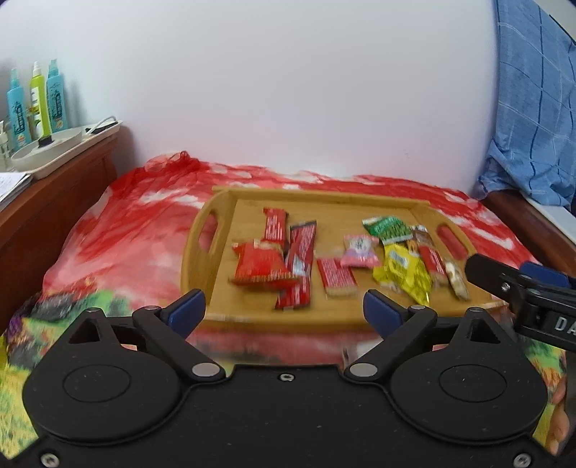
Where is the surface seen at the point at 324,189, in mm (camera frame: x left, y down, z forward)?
(-76, -75, 531)

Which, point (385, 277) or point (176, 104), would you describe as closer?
point (385, 277)

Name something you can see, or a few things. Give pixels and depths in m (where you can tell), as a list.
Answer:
- red blanket (119, 238): 0.344 m
- white tray (54, 144)
- snacks (400, 266): 0.281 m
- plain white wall (288, 90): 0.527 m
- wooden tray (223, 212): 0.368 m
- wooden cabinet (54, 194)

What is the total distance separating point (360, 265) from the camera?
0.285m

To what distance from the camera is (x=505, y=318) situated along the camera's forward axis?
241 mm

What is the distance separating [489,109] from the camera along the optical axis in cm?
51.6

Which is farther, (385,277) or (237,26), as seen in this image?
(237,26)

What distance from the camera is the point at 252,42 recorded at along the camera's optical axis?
1.524 feet

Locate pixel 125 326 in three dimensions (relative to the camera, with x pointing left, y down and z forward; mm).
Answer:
(59, 36, 81)

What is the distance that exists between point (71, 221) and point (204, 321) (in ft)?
1.173

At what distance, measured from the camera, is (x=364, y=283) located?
0.928 ft

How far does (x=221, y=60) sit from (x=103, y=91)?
0.314 m

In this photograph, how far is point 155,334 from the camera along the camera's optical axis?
74 mm

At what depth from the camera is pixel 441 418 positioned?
38mm

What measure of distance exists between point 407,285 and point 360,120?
43.4 cm

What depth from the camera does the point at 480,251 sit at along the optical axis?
366 millimetres

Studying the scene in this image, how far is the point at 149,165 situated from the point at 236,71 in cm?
28.7

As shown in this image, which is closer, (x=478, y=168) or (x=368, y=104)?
(x=368, y=104)
